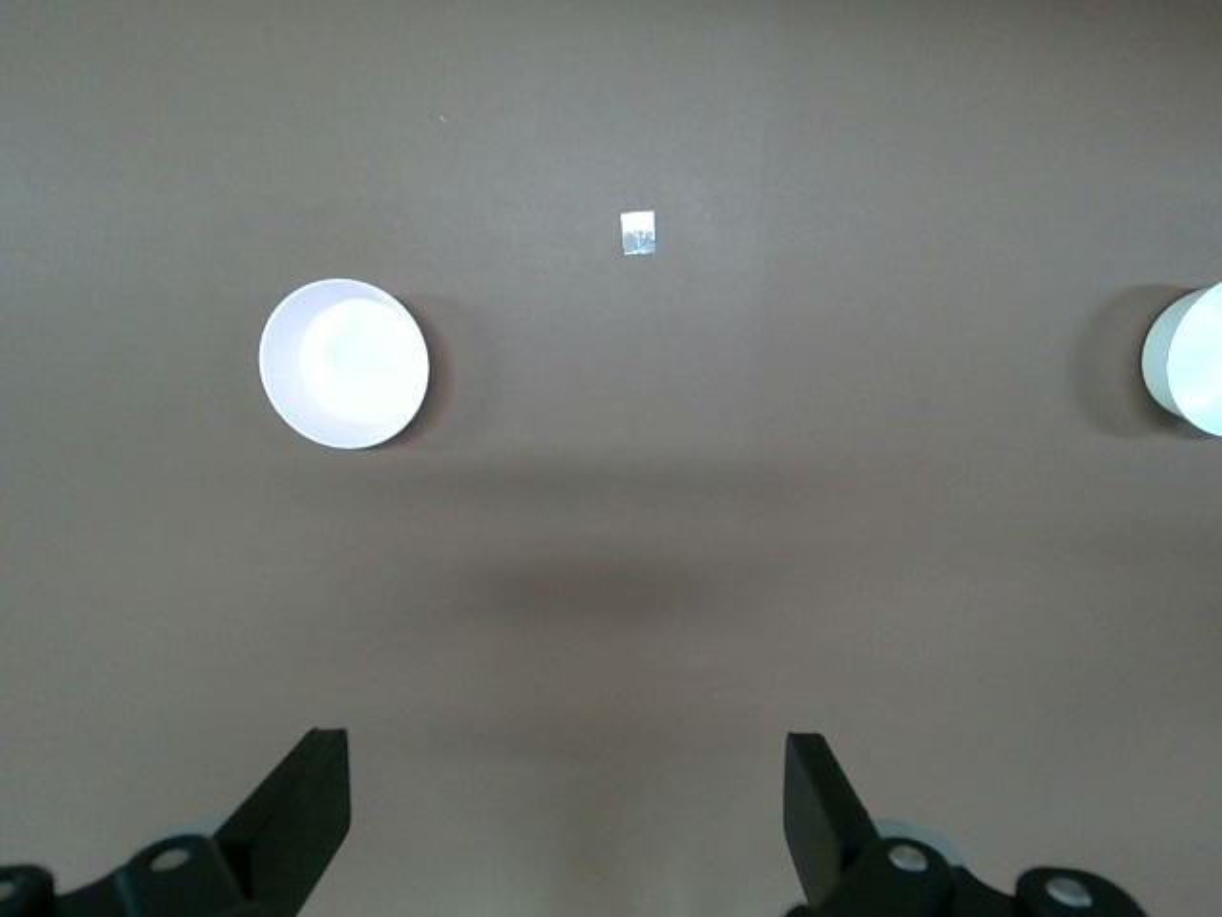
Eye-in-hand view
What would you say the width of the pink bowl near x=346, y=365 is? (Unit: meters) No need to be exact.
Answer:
0.12 m
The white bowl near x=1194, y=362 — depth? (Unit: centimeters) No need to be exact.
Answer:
54 cm
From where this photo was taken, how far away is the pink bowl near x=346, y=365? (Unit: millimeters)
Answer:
562 mm
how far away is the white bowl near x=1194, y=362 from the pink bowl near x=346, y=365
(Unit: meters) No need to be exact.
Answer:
0.63 m
